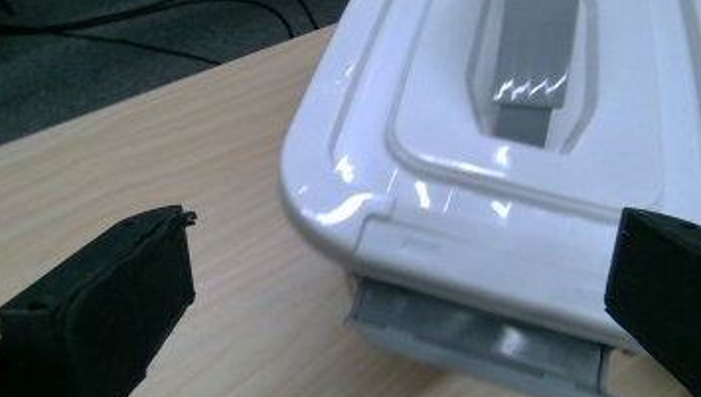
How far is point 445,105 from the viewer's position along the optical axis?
165mm

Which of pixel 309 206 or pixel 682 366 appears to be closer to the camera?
pixel 682 366

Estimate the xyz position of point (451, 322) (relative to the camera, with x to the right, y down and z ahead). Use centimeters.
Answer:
(3.3, 4.0, 13.7)

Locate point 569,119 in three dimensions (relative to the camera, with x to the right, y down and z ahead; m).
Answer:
(0.084, -0.030, 0.161)

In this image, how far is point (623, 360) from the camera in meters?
0.240

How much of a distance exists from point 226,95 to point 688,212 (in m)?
0.316

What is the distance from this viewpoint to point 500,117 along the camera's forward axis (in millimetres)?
155

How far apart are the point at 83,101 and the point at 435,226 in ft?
4.491

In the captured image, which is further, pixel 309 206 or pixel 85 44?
pixel 85 44

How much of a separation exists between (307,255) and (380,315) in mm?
143

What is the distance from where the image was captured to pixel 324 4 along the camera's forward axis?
1467 millimetres

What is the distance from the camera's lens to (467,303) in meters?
0.132

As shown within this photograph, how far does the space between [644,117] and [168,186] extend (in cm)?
28.3

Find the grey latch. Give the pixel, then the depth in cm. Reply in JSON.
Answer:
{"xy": [484, 342], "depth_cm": 13.4}

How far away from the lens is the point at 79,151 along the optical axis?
326mm

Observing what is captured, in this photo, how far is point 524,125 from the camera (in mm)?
153

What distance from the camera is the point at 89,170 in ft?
1.036
